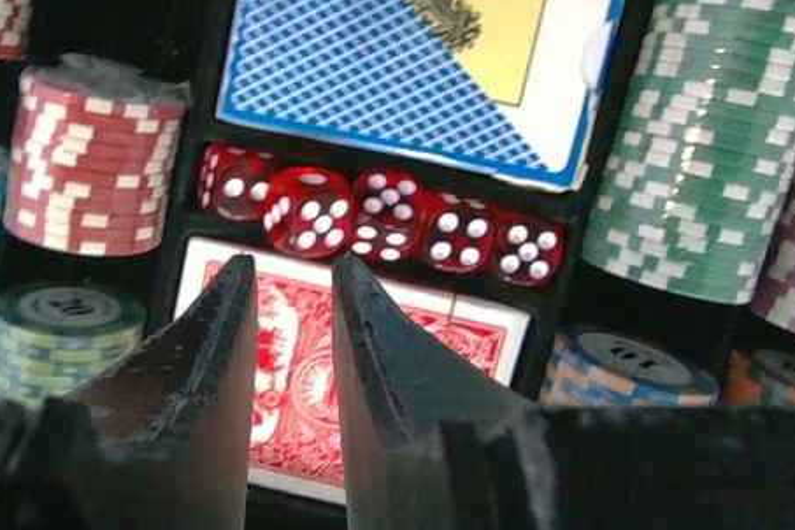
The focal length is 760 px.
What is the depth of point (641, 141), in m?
0.175
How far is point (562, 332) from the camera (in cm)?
19.8
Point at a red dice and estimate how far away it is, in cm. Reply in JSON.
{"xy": [311, 197], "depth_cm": 18.5}
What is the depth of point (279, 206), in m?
0.189
